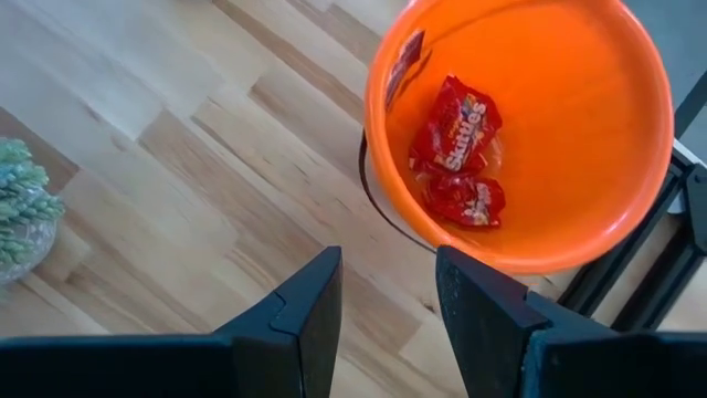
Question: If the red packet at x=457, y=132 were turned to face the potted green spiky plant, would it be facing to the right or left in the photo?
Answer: Left

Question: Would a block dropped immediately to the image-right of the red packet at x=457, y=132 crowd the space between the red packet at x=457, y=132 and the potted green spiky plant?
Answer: No

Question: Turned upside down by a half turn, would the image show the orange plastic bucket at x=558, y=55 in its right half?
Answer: No

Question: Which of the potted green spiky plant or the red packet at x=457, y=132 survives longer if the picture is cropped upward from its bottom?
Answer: The red packet

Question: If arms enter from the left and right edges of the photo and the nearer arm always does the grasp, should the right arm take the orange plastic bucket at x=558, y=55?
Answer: Yes

